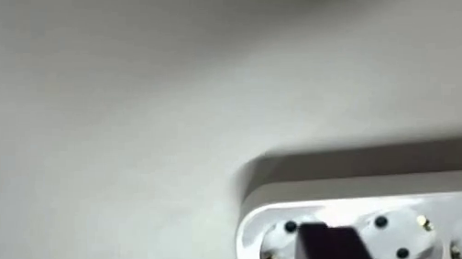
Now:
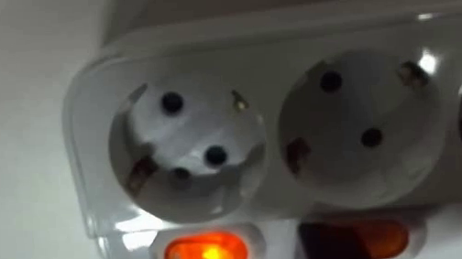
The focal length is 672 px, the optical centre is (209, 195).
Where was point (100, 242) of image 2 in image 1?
out of view
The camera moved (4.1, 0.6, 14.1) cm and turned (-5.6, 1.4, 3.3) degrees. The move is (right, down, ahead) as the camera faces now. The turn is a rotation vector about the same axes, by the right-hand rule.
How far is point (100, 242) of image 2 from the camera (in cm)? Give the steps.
Match in image 1: out of view, so can't triangulate
Depth by eye ≈ 17.9 cm
